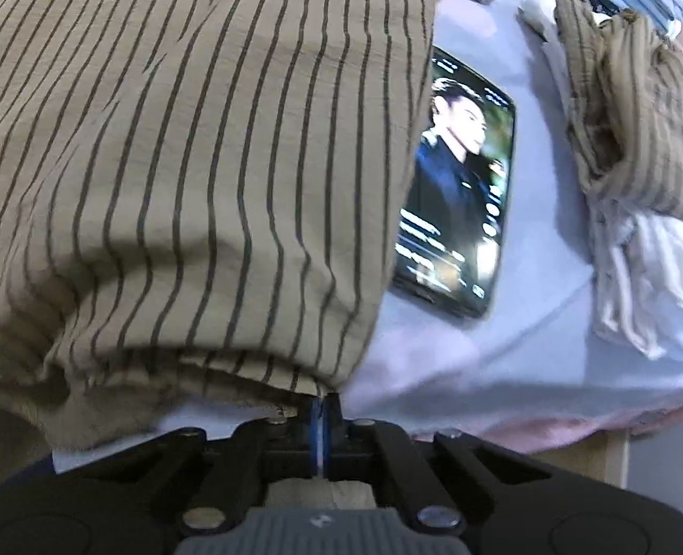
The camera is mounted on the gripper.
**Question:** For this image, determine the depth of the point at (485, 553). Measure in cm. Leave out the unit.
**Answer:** 4.6

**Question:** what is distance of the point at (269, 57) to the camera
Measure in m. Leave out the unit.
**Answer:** 0.165

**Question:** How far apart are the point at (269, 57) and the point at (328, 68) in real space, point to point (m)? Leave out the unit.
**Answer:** 0.029

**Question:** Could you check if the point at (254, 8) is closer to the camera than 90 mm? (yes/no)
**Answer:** No.

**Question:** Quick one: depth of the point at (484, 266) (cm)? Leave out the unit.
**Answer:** 18.2

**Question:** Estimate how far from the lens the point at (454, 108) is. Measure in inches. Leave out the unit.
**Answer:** 7.9

